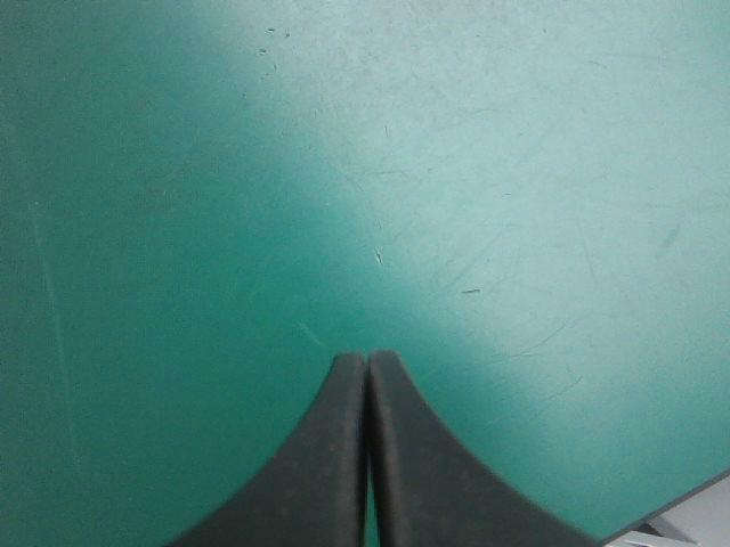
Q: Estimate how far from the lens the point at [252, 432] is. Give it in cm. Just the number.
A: 30.0
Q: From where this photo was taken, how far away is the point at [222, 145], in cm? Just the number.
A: 32.6
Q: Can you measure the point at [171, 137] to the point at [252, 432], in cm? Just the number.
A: 17.4
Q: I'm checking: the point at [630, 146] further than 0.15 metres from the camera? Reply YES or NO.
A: YES.
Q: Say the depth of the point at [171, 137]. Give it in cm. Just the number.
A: 33.1
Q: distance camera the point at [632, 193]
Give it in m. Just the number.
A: 0.288
